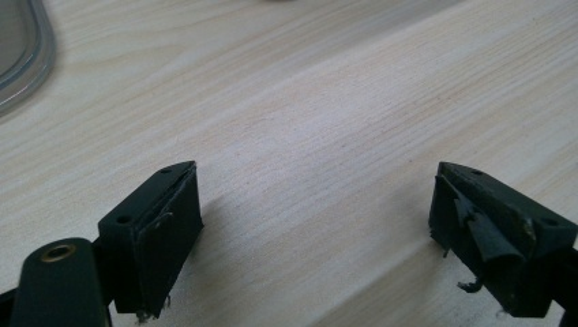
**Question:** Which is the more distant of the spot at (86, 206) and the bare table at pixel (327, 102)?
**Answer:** Looking at the spot at (86, 206) and the bare table at pixel (327, 102), the one further back is the bare table at pixel (327, 102).

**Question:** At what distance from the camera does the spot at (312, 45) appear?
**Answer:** The spot at (312, 45) sits 14.4 cm from the camera.

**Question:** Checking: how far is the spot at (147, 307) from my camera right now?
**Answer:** The distance between the lens and the spot at (147, 307) is 6.4 cm.

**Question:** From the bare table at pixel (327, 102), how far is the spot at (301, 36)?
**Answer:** As the crow flies, the bare table at pixel (327, 102) to the spot at (301, 36) is 4.4 cm.

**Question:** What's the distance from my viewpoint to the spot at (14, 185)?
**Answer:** Looking through the camera, the spot at (14, 185) is about 11.1 cm away.

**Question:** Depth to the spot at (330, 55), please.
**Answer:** From the lens, the spot at (330, 55) is about 14.0 cm away.

